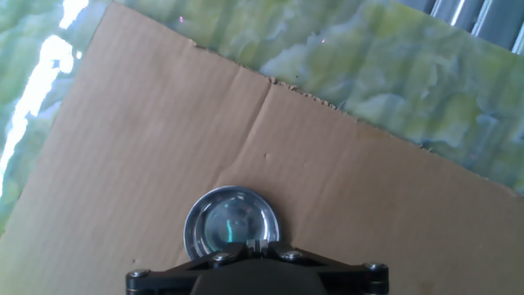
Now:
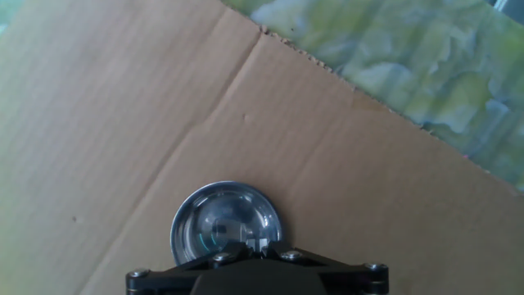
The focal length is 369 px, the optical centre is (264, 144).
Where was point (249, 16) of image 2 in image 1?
[258, 71]
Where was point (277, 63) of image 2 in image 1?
[288, 107]
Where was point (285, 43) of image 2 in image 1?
[292, 89]
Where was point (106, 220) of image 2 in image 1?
[158, 257]
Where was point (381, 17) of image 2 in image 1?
[373, 56]
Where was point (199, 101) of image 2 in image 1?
[225, 147]
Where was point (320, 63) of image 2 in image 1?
[324, 102]
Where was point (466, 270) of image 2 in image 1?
[478, 268]
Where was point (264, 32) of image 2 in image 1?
[273, 82]
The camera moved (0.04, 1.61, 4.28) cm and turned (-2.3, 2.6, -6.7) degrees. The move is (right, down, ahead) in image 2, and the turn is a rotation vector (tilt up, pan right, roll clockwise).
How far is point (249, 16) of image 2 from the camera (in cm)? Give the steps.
Same point in image 1: (258, 71)
Lens distortion: small
With the camera's turn undone = (258, 71) rotated by (2.3, -2.6, 6.7) degrees = (251, 54)
Parallax in y = 54 − 16 = 38 px
Pixels from centre = 54 − 144 = -90 px
Depth = (focal length × move down − pixels from centre × move ahead) / parallax = (369 × 1.61 − (-90) × 4.28) / 38 = (594.09 − (-385.2)) / 38 = 979.29 / 38 = 25.8 cm
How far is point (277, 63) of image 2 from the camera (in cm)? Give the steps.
Same point in image 1: (288, 107)
Lens distortion: small
With the camera's turn undone = (288, 107) rotated by (2.3, -2.6, 6.7) degrees = (276, 94)
Parallax in y = 94 − 63 = 31 px
Pixels from centre = 94 − 144 = -50 px
Depth = (focal length × move down − pixels from centre × move ahead) / parallax = (369 × 1.61 − (-50) × 4.28) / 31 = (594.09 − (-214)) / 31 = 808.09 / 31 = 26.1 cm
